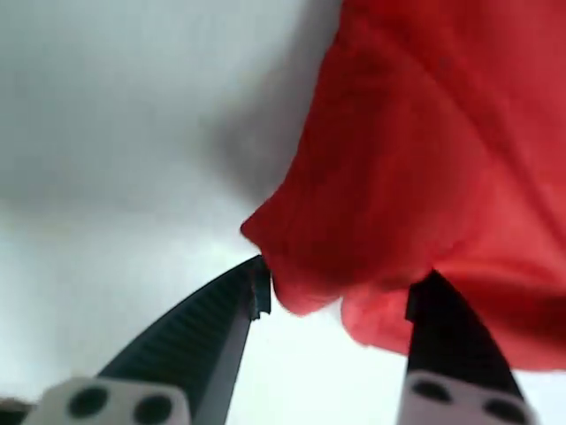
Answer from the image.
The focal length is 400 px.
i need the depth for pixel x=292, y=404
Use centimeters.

18.2 centimeters

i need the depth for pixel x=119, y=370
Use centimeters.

8.2 centimeters

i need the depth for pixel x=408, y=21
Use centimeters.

10.5 centimeters

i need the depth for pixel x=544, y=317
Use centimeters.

14.5 centimeters

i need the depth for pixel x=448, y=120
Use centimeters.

11.4 centimeters

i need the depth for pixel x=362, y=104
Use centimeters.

11.2 centimeters

